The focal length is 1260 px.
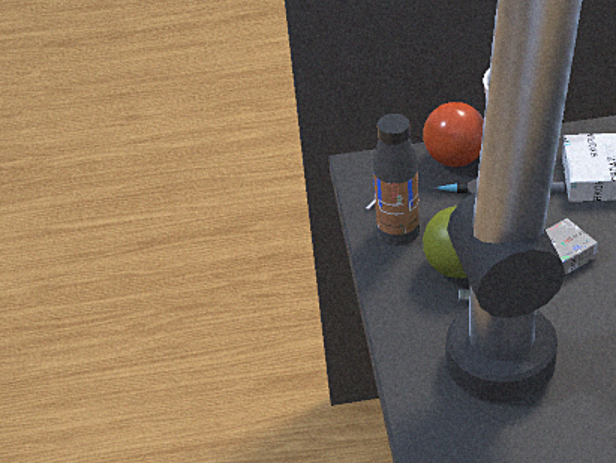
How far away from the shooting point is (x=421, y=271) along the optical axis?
121.9cm

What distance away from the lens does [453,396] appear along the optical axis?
3.614ft

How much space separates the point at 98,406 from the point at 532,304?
1.336 m

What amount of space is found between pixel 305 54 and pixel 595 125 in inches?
18.28

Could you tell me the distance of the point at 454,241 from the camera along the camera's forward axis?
104.0cm

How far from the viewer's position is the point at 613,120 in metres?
1.365

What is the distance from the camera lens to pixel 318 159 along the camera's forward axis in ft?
5.915

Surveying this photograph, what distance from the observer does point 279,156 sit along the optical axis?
2.679 meters

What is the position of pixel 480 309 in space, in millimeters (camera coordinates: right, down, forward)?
(144, 65, 1051)

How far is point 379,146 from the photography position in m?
1.183

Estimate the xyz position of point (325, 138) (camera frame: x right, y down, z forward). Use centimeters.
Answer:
(2.6, -13.0, 177.9)

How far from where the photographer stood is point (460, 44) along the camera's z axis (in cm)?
170.0

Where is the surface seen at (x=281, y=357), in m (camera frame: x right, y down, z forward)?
(-0.048, 0.225, 2.263)

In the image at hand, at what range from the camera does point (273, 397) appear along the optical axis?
86.41 inches
